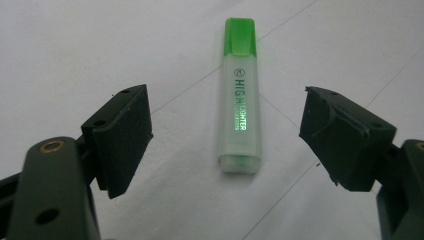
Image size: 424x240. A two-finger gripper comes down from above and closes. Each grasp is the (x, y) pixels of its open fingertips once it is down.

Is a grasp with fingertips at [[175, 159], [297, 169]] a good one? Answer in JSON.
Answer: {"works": false, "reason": "off_balance"}

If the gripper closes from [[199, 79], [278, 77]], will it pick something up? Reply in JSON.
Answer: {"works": true}

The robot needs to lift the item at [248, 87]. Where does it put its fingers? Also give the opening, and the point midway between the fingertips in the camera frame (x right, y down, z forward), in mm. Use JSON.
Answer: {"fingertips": [[206, 86], [272, 89]], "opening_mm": 47, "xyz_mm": [20, -22, 152]}

